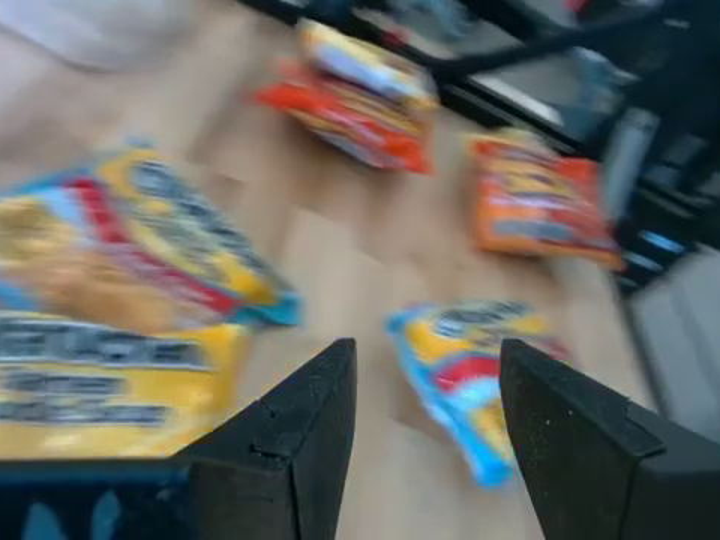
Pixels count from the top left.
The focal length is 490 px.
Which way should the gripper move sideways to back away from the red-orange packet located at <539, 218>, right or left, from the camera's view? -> left
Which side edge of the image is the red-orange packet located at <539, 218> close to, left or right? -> right
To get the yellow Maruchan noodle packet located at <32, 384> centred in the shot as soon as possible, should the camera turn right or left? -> left
